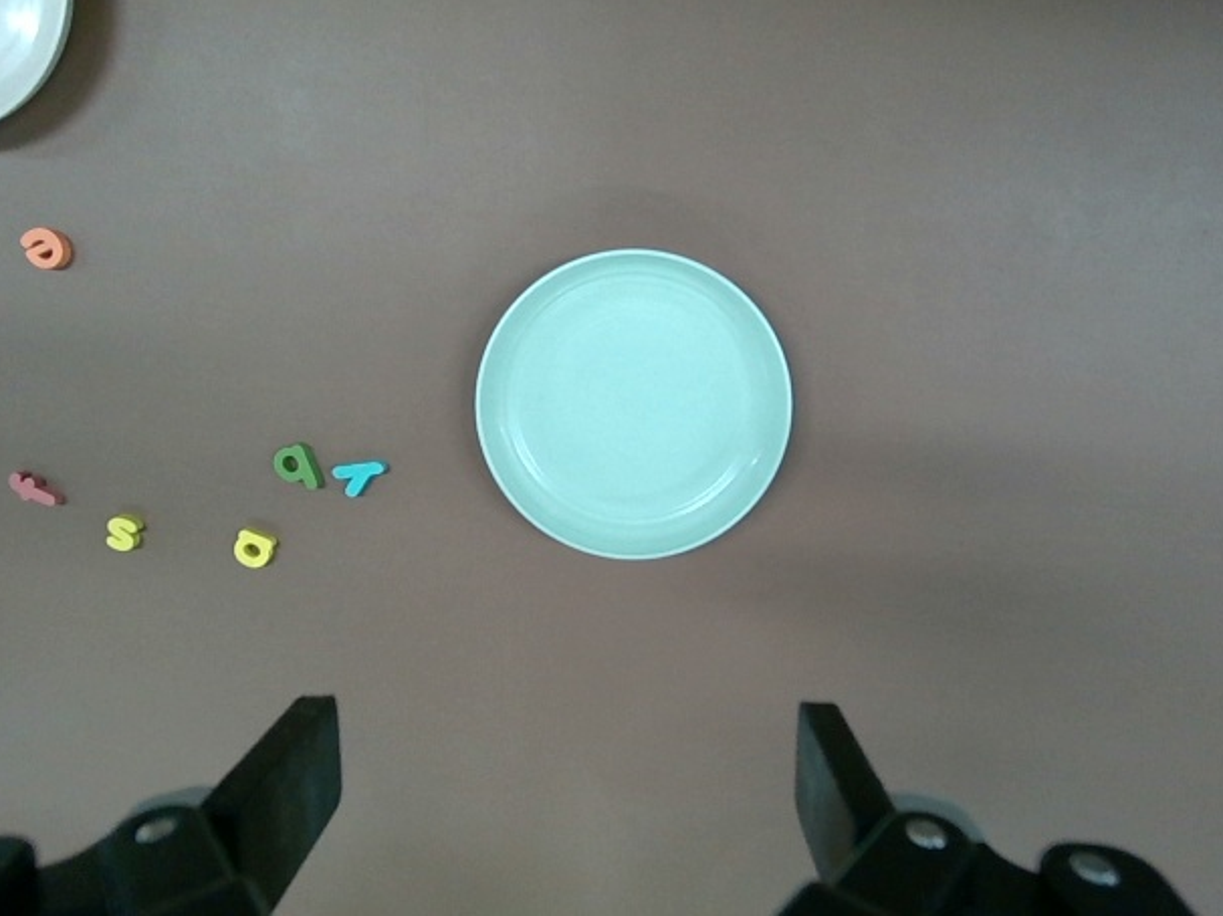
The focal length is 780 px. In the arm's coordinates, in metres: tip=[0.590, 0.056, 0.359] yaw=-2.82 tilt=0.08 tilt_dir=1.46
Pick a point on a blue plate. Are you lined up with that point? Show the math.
Blue plate: at (632, 406)
Where the gripper would land: (623, 422)
Offset right in the picture ≈ 0.007 m
Offset up in the picture ≈ 0.010 m
Picture right, in the arm's axes = (cos(yaw), sin(yaw)) = (cos(-2.82), sin(-2.82)) = (-0.949, -0.316)
Picture up, in the arm's axes = (-sin(yaw), cos(yaw)) = (0.316, -0.949)
Move = offset right × picture right + offset up × picture up = 0.007 × (-0.949, -0.316) + 0.010 × (0.316, -0.949) = (-0.003, -0.012) m
Goal = tip + move = (0.590, 0.056) + (-0.003, -0.012) = (0.587, 0.044) m
Length of the move = √((-0.003)² + (-0.012)²) = 0.012 m
Lined up (within 0.02 m)? 0.012 < 0.02, so yes
